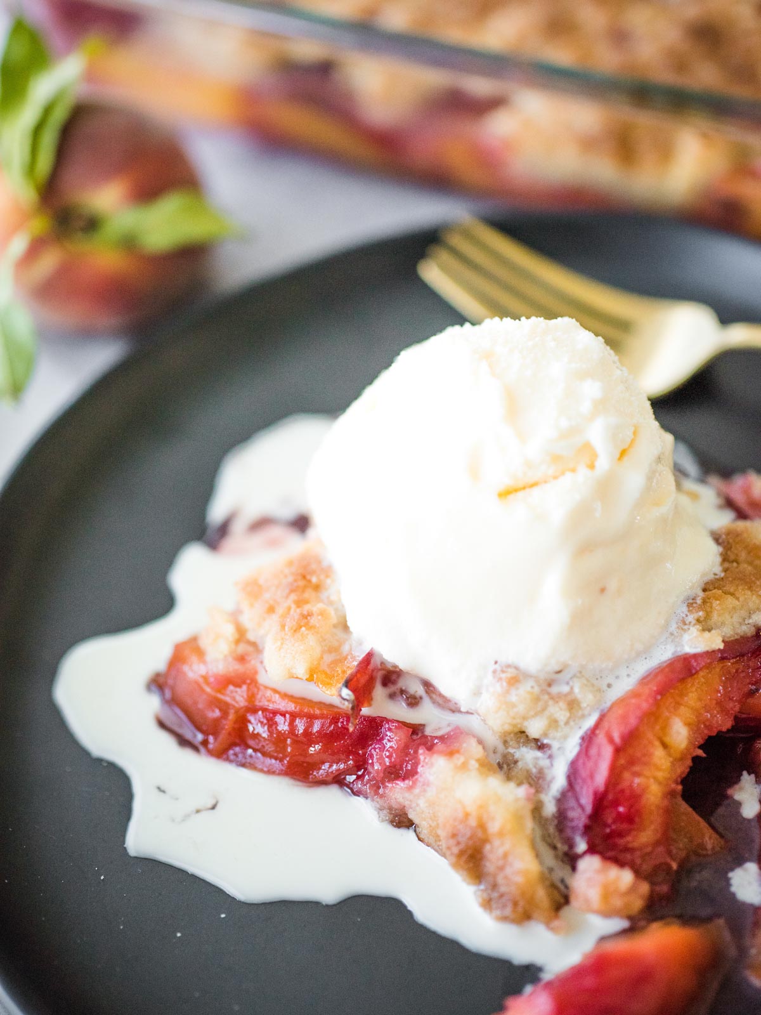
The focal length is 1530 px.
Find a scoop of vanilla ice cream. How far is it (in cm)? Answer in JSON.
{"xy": [505, 507], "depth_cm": 22.0}
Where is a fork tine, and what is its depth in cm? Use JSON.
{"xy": [547, 273], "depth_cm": 29.6}
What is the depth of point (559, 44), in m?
0.320
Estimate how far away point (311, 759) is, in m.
0.231
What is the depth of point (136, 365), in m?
0.291
